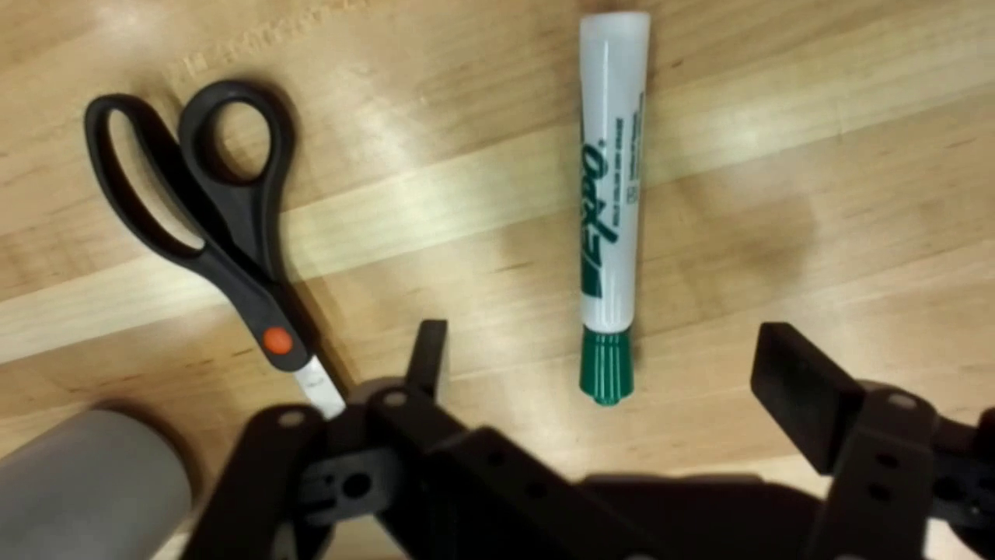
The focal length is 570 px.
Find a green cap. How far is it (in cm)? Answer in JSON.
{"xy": [608, 367], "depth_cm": 18.7}
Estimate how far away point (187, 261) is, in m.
0.207
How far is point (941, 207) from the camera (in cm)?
16.3
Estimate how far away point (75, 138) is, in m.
0.213
